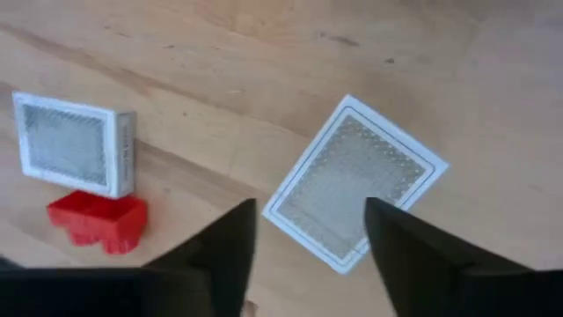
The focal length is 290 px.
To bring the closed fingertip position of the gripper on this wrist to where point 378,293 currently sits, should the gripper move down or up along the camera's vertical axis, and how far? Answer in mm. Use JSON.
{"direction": "down", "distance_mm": 74}

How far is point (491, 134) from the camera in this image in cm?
15.2

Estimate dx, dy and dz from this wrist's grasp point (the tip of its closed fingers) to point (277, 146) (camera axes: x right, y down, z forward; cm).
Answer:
(-1.4, -2.7, 7.7)

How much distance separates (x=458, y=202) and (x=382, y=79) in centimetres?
8.5

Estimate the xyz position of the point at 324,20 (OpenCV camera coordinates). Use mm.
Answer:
(23, -78, 159)

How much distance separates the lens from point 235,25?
172mm

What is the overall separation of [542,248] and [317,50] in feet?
0.562

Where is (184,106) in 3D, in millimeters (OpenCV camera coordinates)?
(-68, -37, 196)

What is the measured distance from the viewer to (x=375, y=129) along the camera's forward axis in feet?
0.504

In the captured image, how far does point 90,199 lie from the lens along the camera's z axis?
0.217 metres

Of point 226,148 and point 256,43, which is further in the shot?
point 226,148

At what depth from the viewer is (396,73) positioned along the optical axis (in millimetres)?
156

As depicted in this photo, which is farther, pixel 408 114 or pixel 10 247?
pixel 10 247

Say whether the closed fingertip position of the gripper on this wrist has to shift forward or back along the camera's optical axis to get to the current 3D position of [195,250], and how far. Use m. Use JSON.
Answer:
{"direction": "back", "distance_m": 0.044}

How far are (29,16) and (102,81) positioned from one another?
0.073m

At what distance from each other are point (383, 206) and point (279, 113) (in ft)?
0.336

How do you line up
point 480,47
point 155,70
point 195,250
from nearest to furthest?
point 195,250
point 480,47
point 155,70

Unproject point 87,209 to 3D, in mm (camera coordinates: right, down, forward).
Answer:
(-144, 36, 209)

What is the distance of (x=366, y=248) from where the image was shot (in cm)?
17.0

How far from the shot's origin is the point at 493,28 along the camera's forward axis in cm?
14.0

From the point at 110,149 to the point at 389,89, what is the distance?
0.618 feet

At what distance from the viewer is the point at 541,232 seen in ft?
0.520

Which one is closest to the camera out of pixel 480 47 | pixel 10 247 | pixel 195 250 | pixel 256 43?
pixel 195 250

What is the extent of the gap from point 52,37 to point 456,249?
27.8 cm

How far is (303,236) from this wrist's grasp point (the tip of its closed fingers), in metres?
0.073

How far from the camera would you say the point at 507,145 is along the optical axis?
5.97 inches

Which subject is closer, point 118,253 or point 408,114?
point 408,114
